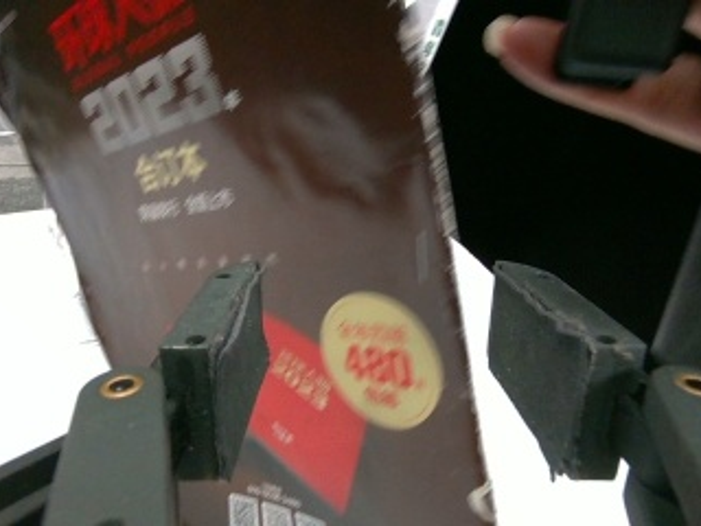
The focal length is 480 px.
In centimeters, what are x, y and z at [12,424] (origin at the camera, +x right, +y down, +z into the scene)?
(-19.4, 9.2, 26.5)

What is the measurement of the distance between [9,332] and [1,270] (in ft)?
0.21

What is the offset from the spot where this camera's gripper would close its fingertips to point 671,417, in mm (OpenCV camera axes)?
(32, 11, -55)

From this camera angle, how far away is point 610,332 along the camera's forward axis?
73 millimetres

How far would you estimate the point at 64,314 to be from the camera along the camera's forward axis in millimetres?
330

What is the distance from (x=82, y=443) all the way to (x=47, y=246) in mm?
386

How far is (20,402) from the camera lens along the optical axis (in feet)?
0.91

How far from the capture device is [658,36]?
0.09 m

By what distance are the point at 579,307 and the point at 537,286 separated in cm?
1.1

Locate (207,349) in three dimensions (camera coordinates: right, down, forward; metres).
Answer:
(-0.020, 0.012, 0.067)

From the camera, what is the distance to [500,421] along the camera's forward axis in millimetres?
386

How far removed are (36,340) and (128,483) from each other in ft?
1.04

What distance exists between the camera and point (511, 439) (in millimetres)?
376

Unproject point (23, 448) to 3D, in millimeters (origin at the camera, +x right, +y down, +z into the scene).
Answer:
(-182, 103, 258)

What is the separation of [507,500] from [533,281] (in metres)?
0.30

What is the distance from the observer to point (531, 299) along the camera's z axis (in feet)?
0.29

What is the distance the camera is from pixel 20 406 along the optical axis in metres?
0.27

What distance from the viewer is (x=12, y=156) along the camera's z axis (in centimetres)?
150.5
